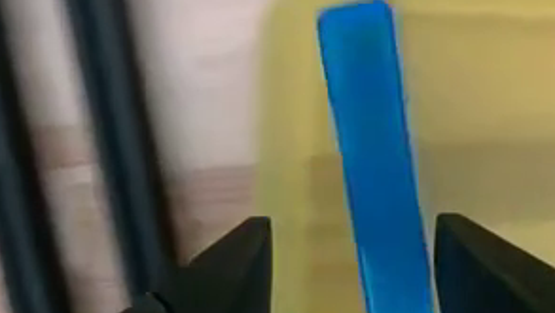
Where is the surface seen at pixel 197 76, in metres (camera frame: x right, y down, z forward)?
(-0.032, -0.032, 0.248)

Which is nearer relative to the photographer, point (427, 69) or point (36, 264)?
point (427, 69)

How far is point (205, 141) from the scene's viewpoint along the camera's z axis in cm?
25.4

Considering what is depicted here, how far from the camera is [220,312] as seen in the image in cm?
7.0

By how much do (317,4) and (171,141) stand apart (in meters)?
0.08

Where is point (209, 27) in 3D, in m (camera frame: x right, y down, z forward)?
(-0.027, -0.051, 0.242)

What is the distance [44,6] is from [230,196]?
0.357 ft

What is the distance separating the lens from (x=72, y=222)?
0.27 meters

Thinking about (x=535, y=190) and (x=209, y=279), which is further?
(x=535, y=190)

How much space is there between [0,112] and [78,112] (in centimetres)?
3.0

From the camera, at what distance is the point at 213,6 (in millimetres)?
240

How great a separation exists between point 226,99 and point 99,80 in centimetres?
5.0

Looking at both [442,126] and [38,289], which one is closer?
[442,126]

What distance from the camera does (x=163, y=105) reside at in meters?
0.25

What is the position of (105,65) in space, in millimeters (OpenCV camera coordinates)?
(-67, -35, 240)

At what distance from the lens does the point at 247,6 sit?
23.8 cm

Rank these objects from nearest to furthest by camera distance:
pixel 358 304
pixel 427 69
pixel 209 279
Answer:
pixel 209 279 < pixel 427 69 < pixel 358 304

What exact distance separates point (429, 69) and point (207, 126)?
0.09m

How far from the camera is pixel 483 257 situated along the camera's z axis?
0.09 m

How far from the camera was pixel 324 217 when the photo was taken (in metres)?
0.25

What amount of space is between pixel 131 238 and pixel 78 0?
0.10 meters

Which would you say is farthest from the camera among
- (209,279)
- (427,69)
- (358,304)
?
(358,304)

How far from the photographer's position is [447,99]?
0.758ft
